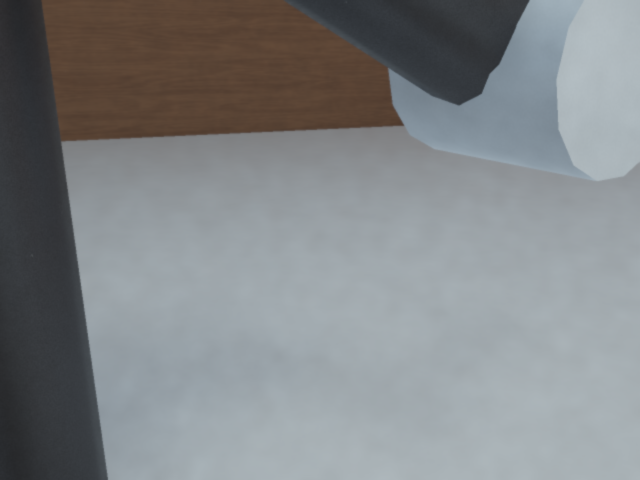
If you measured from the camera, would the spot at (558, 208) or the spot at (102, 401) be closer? The spot at (102, 401)
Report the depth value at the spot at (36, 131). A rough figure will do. 1 foot
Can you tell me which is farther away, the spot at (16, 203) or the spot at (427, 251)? The spot at (427, 251)
